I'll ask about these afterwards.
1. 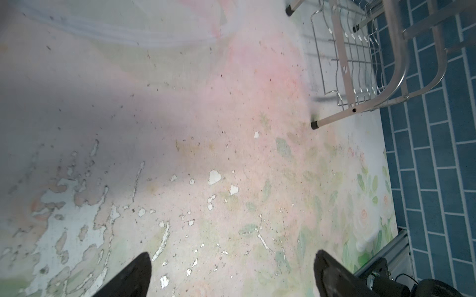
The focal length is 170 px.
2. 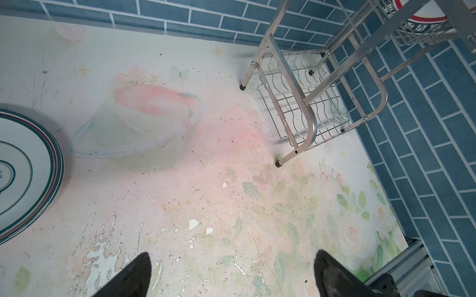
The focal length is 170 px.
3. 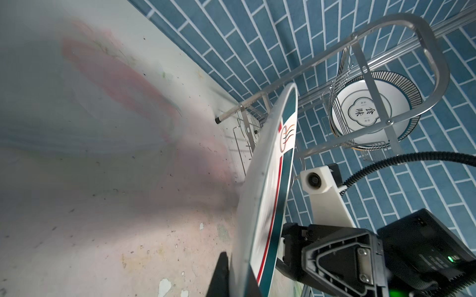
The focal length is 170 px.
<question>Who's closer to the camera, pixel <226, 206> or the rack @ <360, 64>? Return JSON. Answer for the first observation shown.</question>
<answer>{"estimate": "pixel <226, 206>"}</answer>
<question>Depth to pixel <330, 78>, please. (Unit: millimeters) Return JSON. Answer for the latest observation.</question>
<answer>{"estimate_mm": 736}</answer>
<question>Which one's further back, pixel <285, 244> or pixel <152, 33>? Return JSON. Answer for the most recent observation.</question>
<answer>{"estimate": "pixel <152, 33>"}</answer>
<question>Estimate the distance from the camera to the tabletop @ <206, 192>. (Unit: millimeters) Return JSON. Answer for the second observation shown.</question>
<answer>{"estimate_mm": 349}</answer>
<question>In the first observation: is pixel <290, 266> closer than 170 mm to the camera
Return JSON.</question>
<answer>{"estimate": false}</answer>
